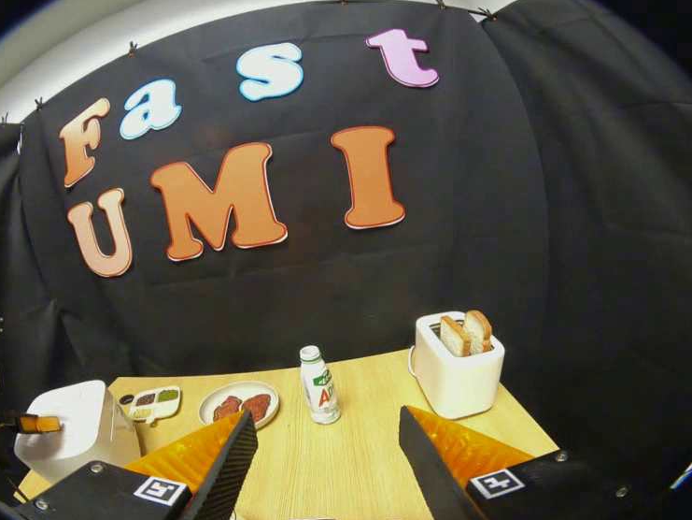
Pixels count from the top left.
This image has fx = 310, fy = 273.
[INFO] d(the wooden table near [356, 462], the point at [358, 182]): 67.0 centimeters.
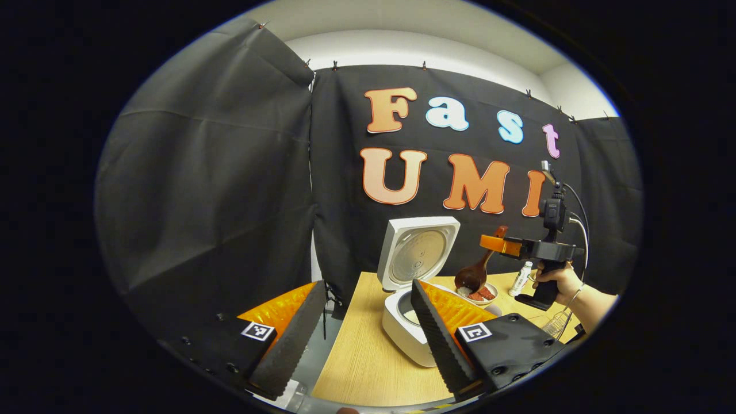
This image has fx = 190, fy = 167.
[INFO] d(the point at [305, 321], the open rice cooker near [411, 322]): 39.5 centimeters.
